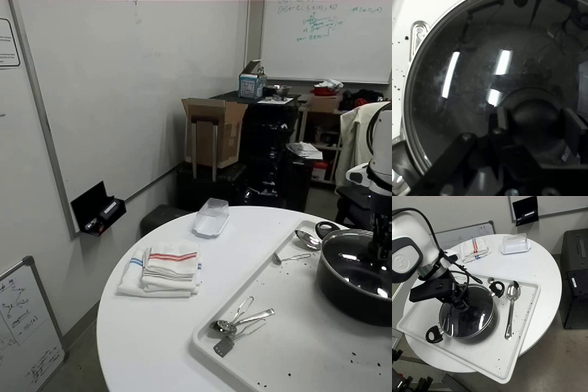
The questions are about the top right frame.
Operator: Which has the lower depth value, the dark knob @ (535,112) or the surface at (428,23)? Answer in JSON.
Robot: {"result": "dark knob @ (535,112)"}
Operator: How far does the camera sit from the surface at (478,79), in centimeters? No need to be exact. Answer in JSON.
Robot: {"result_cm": 20}
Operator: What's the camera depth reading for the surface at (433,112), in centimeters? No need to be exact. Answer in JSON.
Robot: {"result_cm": 21}
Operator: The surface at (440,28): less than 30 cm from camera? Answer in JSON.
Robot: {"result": true}
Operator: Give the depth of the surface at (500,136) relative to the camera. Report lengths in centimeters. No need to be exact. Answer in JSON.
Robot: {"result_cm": 12}
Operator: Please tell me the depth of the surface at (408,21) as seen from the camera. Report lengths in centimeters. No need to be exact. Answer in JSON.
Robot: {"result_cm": 33}
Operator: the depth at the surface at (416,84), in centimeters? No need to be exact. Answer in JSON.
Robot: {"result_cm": 21}
